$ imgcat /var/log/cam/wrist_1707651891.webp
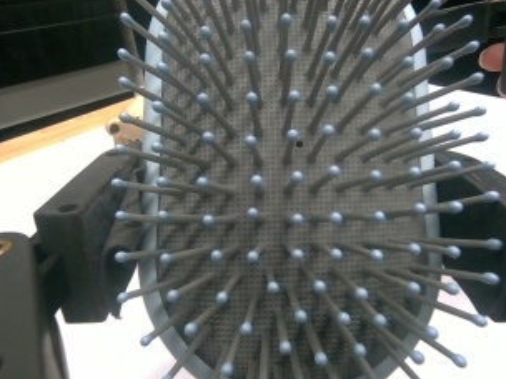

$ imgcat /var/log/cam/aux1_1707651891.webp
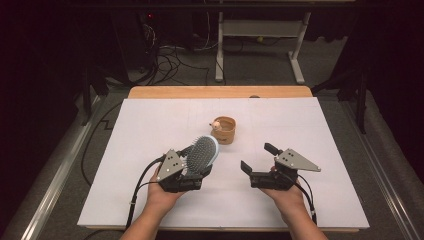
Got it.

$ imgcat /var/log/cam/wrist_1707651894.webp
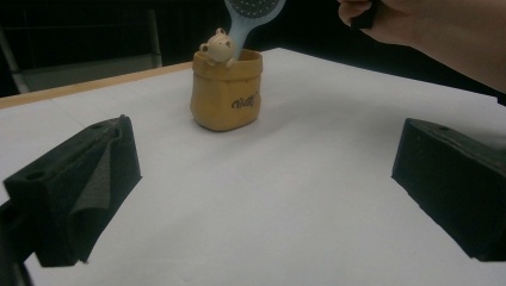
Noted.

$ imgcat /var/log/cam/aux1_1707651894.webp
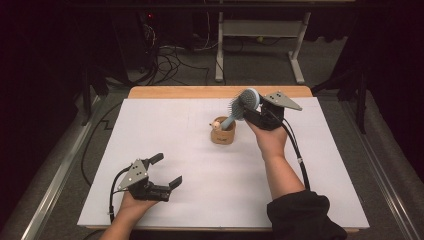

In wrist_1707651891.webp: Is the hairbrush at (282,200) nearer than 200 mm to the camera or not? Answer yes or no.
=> Yes.
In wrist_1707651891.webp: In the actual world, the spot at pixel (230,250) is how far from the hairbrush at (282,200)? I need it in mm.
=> 20
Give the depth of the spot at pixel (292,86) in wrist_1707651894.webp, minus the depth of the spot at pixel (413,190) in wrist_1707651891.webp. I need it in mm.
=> 465
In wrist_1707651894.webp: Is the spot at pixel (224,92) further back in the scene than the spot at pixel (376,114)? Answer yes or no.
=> No.
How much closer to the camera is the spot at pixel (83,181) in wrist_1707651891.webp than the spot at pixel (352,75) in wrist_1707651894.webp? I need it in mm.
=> 579
